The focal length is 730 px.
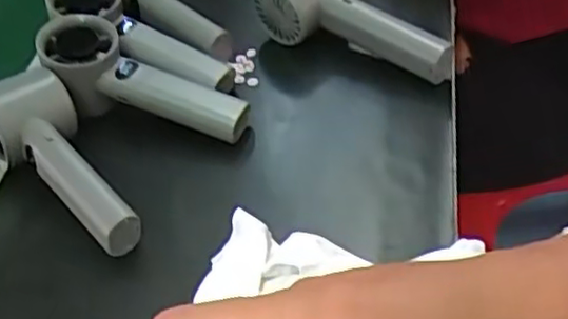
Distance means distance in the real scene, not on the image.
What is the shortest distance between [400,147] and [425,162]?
20 mm

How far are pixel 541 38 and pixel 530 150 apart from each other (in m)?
0.137

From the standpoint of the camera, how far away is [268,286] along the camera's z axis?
405 millimetres

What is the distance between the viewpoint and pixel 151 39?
537 millimetres

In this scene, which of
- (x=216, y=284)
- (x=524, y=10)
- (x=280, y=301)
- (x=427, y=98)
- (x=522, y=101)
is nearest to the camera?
(x=280, y=301)

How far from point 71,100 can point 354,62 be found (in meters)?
0.210

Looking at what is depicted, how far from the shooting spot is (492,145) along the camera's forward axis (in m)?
0.829

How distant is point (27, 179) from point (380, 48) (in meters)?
0.265

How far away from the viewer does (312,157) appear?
50.1 centimetres

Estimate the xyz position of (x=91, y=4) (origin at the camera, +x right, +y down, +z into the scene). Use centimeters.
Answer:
(-14.6, -11.7, 54.6)

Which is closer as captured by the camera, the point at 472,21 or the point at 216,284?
the point at 216,284

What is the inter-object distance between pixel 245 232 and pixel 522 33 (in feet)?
1.494

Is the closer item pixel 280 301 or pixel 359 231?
pixel 280 301

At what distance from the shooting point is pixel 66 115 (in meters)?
0.490

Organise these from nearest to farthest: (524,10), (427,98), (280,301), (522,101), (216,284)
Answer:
(280,301) < (216,284) < (427,98) < (524,10) < (522,101)

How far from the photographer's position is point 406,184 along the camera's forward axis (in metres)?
0.469

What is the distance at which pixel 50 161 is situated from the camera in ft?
1.491

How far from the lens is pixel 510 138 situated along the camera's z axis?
826mm

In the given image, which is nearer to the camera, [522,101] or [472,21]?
[472,21]

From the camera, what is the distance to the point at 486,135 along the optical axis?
82.1cm

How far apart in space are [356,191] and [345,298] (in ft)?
1.001

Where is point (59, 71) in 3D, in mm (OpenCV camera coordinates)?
(-152, -60, 486)

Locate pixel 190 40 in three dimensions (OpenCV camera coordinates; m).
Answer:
(-0.070, -0.088, 0.537)
